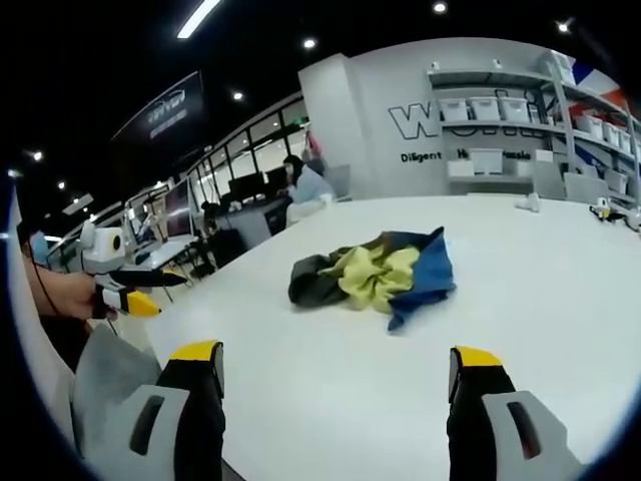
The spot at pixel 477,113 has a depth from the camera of 134 centimetres.
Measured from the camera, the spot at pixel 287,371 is 26 centimetres away.
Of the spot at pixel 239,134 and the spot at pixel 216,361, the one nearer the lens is the spot at pixel 216,361.
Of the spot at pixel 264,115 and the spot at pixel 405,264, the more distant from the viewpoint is the spot at pixel 264,115.
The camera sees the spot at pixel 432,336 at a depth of 26 centimetres.
